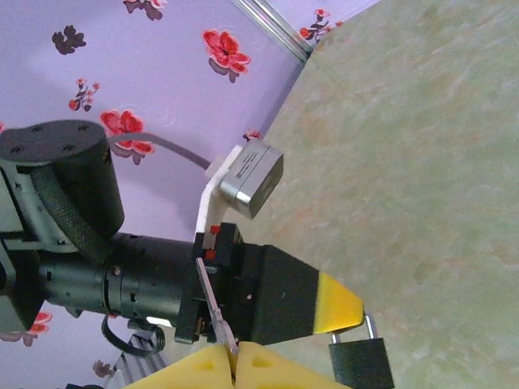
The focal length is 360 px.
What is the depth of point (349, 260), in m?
0.368
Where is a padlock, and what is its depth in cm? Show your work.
Location: (359, 361)
Edges: (332, 361), (385, 349)
Span in pixels = sqrt((385 - 332)^2 + (361 - 349)^2) = 54 px
Real span: about 3.1 cm
Distance = focal length * real span / span in pixels = 360 * 3.1 / 54 = 20.7 cm
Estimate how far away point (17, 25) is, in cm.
61.8
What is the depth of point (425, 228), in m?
0.314
